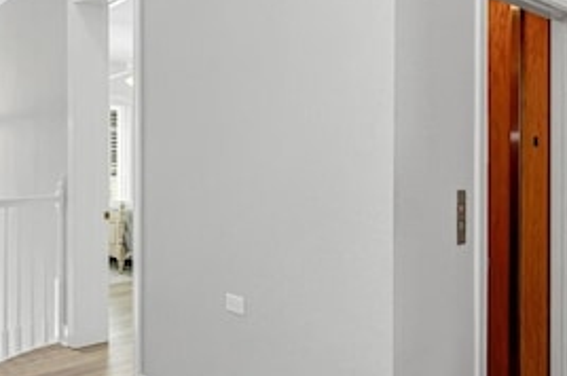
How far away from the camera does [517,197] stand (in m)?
3.22

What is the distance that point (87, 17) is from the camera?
385 centimetres

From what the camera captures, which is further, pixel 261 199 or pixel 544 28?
pixel 544 28

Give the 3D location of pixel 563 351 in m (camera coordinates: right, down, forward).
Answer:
(1.31, 0.78, 2.99)

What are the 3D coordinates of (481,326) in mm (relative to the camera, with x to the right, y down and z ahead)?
(719, 514, 2299)

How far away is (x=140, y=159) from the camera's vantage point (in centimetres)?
315

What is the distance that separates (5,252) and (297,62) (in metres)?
2.46

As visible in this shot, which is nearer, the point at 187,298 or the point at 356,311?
the point at 356,311

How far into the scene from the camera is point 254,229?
2.46m

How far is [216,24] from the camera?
103 inches

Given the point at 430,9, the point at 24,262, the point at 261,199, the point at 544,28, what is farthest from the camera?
the point at 24,262

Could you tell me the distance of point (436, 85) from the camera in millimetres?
2106

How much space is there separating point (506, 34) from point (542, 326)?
148 cm

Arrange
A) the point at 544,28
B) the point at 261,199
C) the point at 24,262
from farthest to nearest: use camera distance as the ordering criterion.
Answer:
the point at 24,262 → the point at 544,28 → the point at 261,199

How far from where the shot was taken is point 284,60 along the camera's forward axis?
2.30m

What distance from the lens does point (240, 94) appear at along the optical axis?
251 centimetres

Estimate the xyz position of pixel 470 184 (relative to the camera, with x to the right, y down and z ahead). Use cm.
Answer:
(67, -1, 226)

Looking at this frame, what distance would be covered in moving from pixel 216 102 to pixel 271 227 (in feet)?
2.11

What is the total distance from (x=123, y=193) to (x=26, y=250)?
534 centimetres

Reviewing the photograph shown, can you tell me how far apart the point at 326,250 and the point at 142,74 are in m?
1.54

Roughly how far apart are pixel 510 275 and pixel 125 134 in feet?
23.6

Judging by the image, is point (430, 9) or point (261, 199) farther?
point (261, 199)

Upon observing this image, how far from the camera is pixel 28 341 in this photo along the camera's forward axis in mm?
3750
